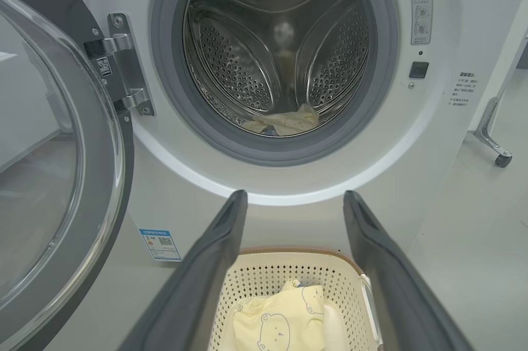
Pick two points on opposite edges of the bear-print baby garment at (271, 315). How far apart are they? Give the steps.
Physical size ≈ 18.7 cm
Opposite edges: (232, 315), (323, 315)
Size in pixels = 323 − 232 = 91 px
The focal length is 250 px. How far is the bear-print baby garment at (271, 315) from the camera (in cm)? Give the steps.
Depth = focal length × physical size / size in pixels = 250 × 18.7 / 91 = 51.4 cm
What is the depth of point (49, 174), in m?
0.25
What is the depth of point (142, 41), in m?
0.33
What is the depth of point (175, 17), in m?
0.31
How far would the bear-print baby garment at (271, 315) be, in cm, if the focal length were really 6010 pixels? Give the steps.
Depth = focal length × physical size / size in pixels = 6010 × 18.7 / 91 = 1235.0 cm
